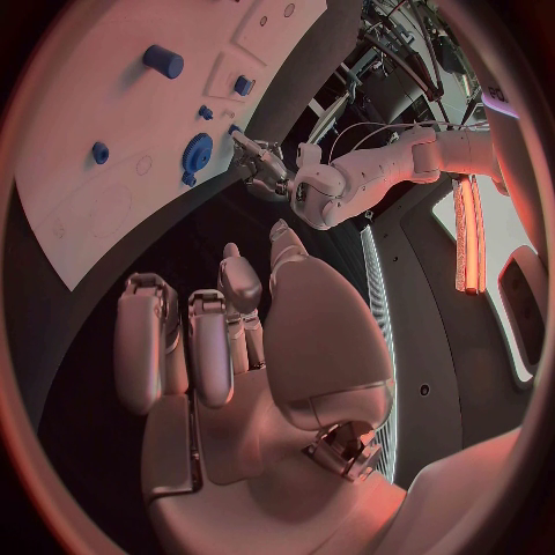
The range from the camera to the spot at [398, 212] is 203.4cm.
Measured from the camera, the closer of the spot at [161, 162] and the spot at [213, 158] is the spot at [161, 162].
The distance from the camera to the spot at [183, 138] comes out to 17.2cm.
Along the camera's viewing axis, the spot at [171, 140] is 15.5cm out.
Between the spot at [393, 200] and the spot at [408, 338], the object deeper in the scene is the spot at [393, 200].
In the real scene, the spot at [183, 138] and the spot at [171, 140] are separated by 2.3cm, point to point.
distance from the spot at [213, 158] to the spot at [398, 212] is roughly 291.3cm
